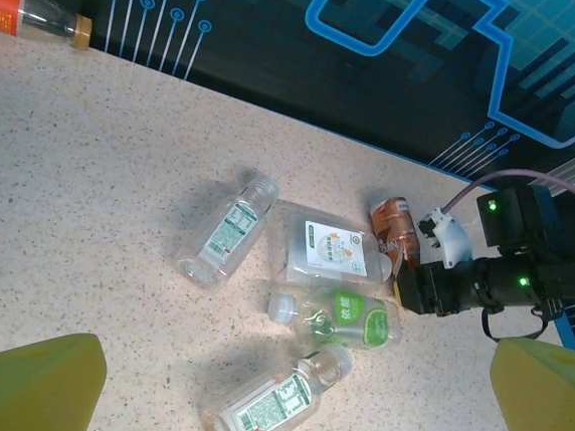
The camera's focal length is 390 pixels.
Find the depth of the point at x=377, y=332. Tell me briefly.
Roughly 17.7 inches from the viewpoint.

Work out how far the point at x=286, y=318 is from the point at x=320, y=204. Tell me briefly.
They're about 8.1 inches apart.

Looking from the camera, how much further away is the point at x=523, y=45 than the point at x=286, y=318? Tell me briefly.
5.2 inches more distance.

What distance is the point at x=437, y=357 from the camera at? Tell me briefly.
It's 21.7 inches away.

Tell me the distance from the camera to the point at x=483, y=170. Tell me briefly.
About 32.2 inches from the camera.

